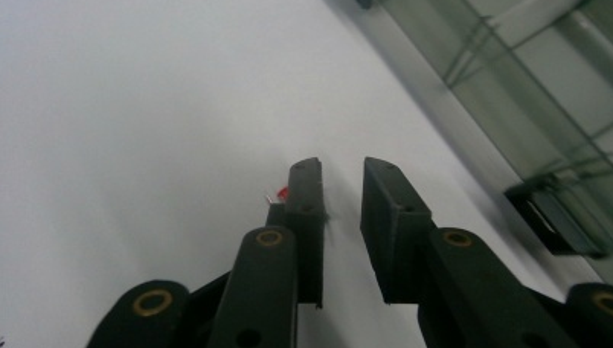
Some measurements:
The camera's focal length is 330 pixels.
closest to lens, the spot at (513,55) or the spot at (246,319):
The spot at (246,319)
real distance the spot at (308,171) to the spot at (320,90):
5.5cm
the spot at (418,261) range from camera:
7.4cm
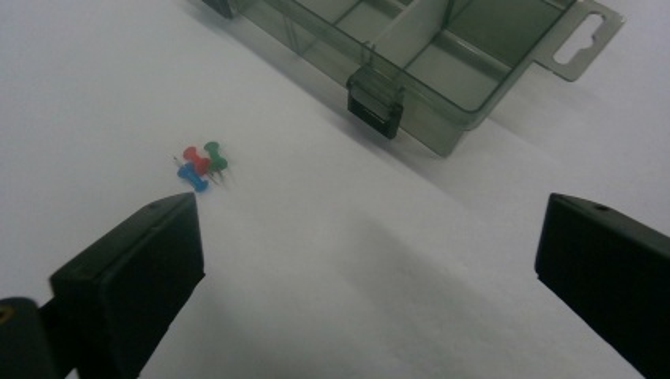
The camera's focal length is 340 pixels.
closest to lens, the spot at (84,105) or the spot at (356,193):
The spot at (356,193)
real distance the spot at (312,153) to the spot at (84,105):
12.9cm
the spot at (312,153) range from camera:
16.7cm
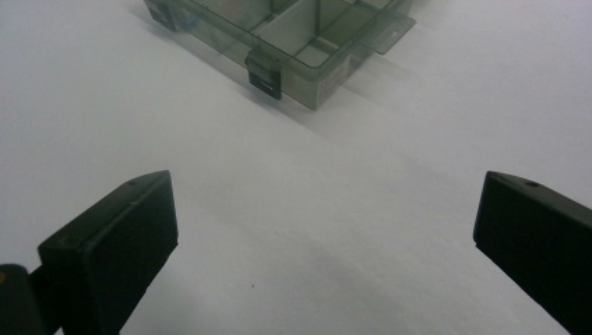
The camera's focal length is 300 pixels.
closest to lens, the spot at (113,300) or the spot at (179,177):
The spot at (113,300)
real distance the spot at (179,177) to the spot at (384,204):
12.7cm
the spot at (240,134) range from camera:
20.5cm
